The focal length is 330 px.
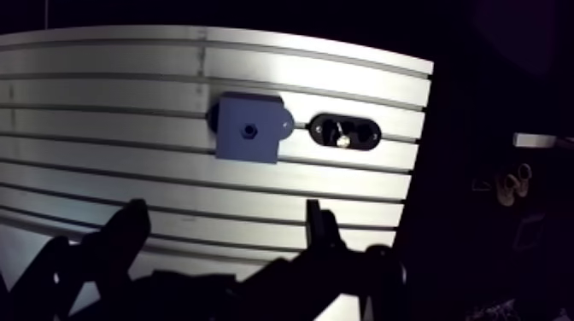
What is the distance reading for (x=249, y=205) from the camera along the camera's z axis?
0.486 m

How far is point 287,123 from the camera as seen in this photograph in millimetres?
441

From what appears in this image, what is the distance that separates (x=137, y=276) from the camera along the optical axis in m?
0.502

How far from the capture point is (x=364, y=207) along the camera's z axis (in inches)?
19.65

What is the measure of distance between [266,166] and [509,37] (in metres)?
0.987

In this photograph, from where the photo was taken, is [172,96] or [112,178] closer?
[172,96]

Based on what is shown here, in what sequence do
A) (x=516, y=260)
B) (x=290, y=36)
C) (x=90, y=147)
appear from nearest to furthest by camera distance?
1. (x=290, y=36)
2. (x=90, y=147)
3. (x=516, y=260)

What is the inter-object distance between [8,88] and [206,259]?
1.496ft

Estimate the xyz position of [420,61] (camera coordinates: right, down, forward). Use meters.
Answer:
(0.200, -0.158, 0.429)

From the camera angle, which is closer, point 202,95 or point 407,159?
point 202,95

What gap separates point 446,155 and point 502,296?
1.320 meters

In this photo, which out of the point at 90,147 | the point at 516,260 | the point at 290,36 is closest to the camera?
the point at 290,36

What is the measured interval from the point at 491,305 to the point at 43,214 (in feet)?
8.173

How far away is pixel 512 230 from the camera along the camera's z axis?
67.97 inches

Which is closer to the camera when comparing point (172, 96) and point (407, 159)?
point (172, 96)

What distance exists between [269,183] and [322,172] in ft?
0.258

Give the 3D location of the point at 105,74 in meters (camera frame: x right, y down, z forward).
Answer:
(-0.260, -0.139, 0.414)

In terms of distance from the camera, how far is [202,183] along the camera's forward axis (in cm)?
47.6

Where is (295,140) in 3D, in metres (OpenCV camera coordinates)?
(0.018, -0.041, 0.458)

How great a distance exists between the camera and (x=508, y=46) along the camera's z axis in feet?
2.848

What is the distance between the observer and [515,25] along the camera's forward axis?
0.832 meters

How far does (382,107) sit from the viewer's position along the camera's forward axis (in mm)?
449

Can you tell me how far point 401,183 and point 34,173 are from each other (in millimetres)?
615
